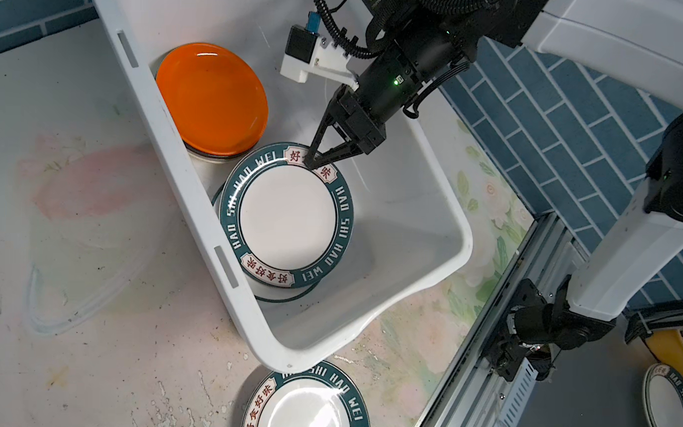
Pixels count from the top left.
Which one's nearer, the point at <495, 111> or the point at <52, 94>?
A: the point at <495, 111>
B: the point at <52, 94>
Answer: B
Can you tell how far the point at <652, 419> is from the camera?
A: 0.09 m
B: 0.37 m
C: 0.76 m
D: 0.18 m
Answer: C
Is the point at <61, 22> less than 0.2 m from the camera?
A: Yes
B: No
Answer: B
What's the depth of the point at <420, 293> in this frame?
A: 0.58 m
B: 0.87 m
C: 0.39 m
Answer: A
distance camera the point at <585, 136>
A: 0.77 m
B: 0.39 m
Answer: A
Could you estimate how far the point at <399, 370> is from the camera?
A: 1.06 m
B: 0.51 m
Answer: B
